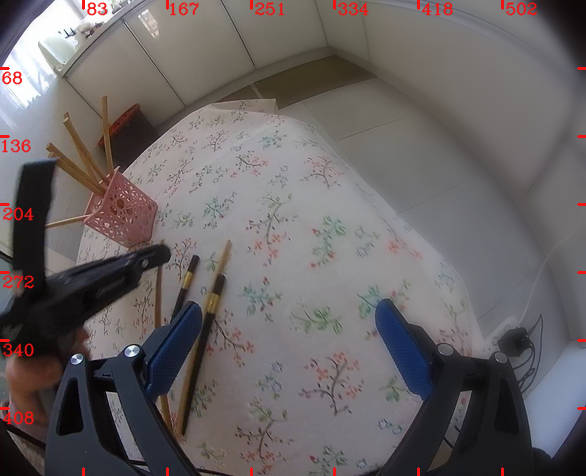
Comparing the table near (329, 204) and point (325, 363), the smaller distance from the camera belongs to point (325, 363).
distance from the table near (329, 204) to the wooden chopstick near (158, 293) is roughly 235 mm
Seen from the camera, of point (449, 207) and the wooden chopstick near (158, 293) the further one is point (449, 207).
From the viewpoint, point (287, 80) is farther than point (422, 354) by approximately 820 mm.
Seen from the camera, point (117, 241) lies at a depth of 288 mm.
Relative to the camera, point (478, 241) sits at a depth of 382 mm.
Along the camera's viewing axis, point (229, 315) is 210 mm out.
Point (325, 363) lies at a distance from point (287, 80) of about 1136 mm.
